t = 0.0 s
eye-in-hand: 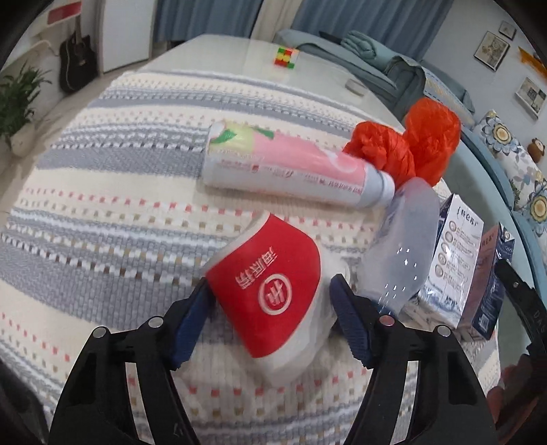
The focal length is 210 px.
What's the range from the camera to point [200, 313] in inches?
3.6 in, roughly.
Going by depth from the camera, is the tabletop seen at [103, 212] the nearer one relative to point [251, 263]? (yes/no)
No.
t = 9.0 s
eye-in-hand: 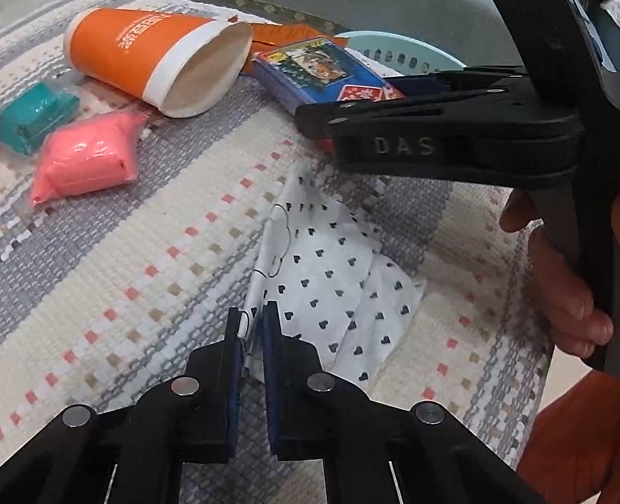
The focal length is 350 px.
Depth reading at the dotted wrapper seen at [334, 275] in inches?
Approximately 5.5 in.
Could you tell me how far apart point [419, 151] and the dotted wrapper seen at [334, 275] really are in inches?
I'd say 2.5 in.
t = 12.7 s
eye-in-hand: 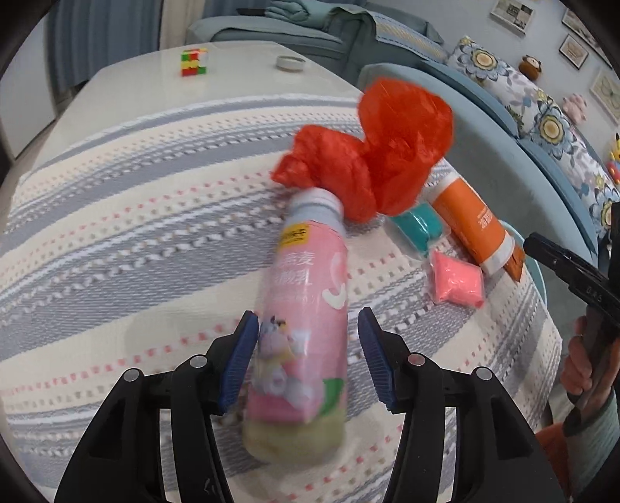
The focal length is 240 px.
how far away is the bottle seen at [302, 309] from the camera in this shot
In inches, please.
Around 4.3 in.
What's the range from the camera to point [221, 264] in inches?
Close to 6.4 in.
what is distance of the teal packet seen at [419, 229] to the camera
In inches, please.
Roughly 7.9 in.
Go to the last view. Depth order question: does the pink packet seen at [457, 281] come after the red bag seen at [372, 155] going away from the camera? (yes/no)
Yes.
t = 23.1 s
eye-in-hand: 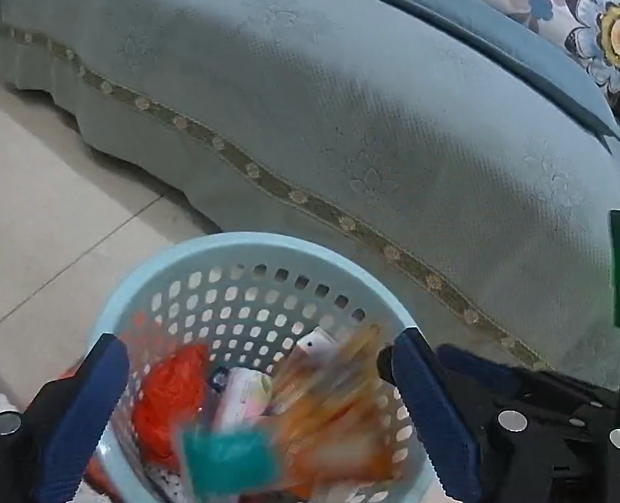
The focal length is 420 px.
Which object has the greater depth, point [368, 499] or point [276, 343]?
Point [276, 343] is further.
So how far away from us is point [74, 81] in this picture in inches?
Somewhere near 28.0 in.
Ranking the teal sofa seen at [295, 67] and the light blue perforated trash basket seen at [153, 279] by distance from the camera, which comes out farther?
Farther: the teal sofa
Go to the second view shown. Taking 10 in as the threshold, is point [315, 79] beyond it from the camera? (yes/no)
No.
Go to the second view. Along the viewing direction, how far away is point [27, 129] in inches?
Looks like 5.4 in.
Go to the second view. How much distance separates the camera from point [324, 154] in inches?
That's 7.1 in.
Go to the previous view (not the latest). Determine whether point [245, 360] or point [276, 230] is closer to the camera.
Point [245, 360] sits closer.
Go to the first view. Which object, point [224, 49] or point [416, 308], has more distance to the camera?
Point [224, 49], I'd say.
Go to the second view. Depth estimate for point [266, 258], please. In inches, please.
5.3 in from the camera.
